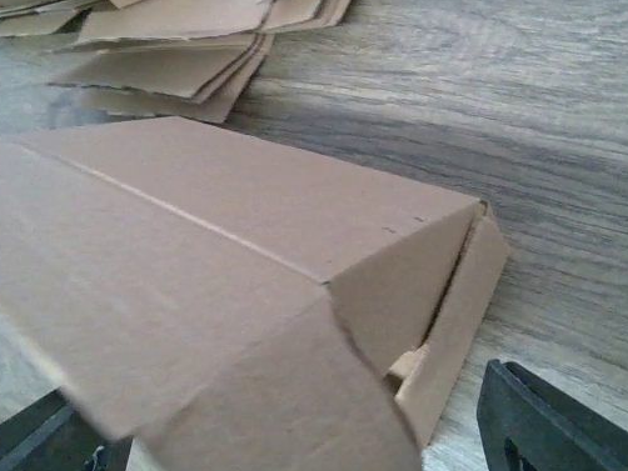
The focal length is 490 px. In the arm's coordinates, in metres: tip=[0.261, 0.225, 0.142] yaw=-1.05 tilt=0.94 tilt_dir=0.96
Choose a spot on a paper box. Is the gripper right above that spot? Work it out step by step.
Paper box: pixel (222, 290)
Going straight down, the gripper lands at: (307, 390)
Gap right in the image ≈ -0.013 m
Gap up in the image ≈ 0.019 m
Image right, in the arm's axes = (cos(yaw), sin(yaw)) = (cos(-1.05), sin(-1.05)) = (0.498, -0.867)
Image up, in the arm's axes = (-sin(yaw), cos(yaw)) = (0.867, 0.498)
Move = gap right × image right + gap up × image up = -0.013 × (0.498, -0.867) + 0.019 × (0.867, 0.498) = (0.010, 0.021) m
Target = tip + move = (0.261, 0.225) + (0.010, 0.021) = (0.271, 0.246) m
Length of the move = √(0.010² + 0.021²) = 0.023 m
Lined up (within 0.02 m)? 0.023 ≥ 0.02, so no
